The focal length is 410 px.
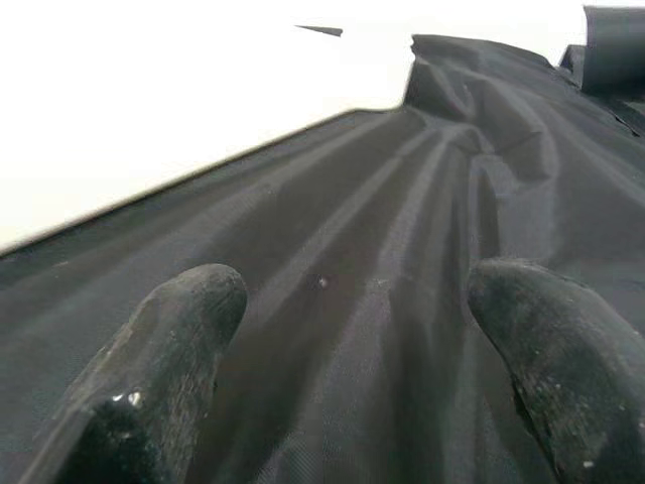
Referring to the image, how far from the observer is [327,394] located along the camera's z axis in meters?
0.115

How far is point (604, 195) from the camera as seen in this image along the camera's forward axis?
0.193 m

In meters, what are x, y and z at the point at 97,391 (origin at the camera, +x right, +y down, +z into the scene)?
(-0.031, 0.021, 0.055)

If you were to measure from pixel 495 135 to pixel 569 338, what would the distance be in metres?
0.232

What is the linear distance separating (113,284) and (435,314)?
109mm

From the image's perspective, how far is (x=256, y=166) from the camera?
19.4 centimetres

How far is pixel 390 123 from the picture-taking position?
26.2 cm

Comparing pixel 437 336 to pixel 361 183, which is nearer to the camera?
pixel 437 336

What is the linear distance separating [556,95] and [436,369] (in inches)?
11.91

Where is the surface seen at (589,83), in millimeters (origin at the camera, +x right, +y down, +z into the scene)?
(219, -126, 332)

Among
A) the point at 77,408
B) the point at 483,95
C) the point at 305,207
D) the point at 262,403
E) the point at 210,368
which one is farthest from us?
the point at 483,95

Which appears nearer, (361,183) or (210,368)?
(210,368)

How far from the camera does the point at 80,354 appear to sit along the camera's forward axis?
11.0 cm

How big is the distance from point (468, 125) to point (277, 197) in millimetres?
178

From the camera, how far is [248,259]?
151 millimetres

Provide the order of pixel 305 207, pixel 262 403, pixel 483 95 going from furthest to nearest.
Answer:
pixel 483 95 > pixel 305 207 > pixel 262 403

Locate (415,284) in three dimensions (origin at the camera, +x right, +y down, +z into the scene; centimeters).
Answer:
(3.6, 1.8, 15.5)

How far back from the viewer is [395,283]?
0.154 metres

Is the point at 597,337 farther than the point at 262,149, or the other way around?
the point at 262,149

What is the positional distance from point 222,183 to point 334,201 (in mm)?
51

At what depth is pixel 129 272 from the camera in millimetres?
137

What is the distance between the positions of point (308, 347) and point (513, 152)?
0.189m

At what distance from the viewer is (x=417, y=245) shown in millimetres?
173
